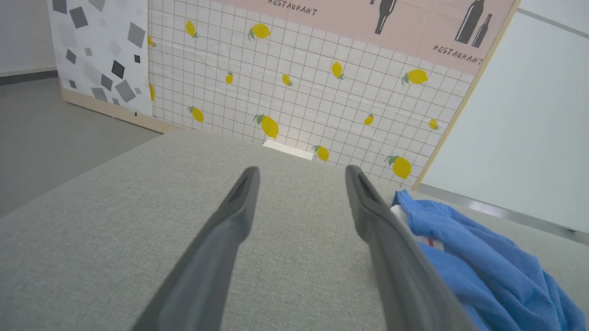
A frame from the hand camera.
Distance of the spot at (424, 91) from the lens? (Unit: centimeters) 81.3 centimeters
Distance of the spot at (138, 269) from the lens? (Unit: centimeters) 20.0 centimeters
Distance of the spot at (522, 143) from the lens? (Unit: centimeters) 99.2 centimeters
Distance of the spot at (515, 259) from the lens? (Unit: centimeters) 27.1 centimeters
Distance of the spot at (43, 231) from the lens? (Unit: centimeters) 21.5 centimeters
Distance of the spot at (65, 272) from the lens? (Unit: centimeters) 18.5 centimeters
